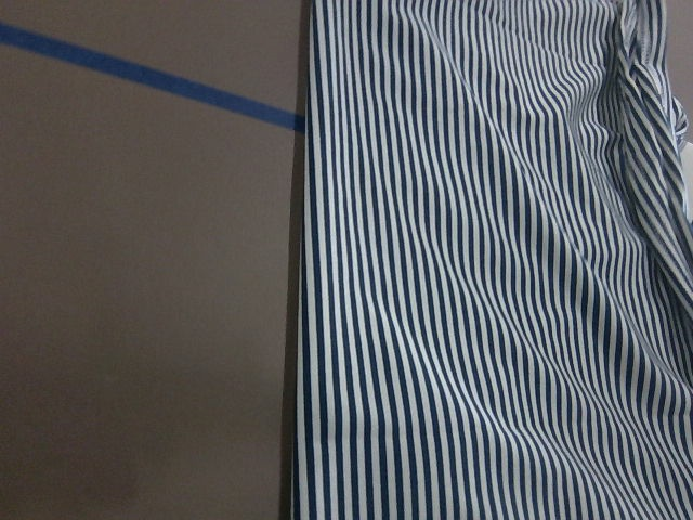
Prompt: farther from camera: the surface at (674, 438) than the surface at (269, 125)? Return a boolean.
Response: True

Prompt: farther from camera: the surface at (310, 87) than the surface at (260, 287)? Return a boolean.
Response: True

Prompt: farther from camera: the surface at (528, 399) than the surface at (348, 346)? Return a boolean.
Response: True

Prompt: Compute the norm of the vector from the surface at (310, 87) to the surface at (269, 125). I need it in inches. Tell me briefly.
Response: From the surface at (310, 87) to the surface at (269, 125) it is 1.5 inches.

Prompt: What is the distance between the camera and the surface at (301, 216) (inches)? Tell me briefly.
Response: The surface at (301, 216) lies at roughly 10.0 inches from the camera.

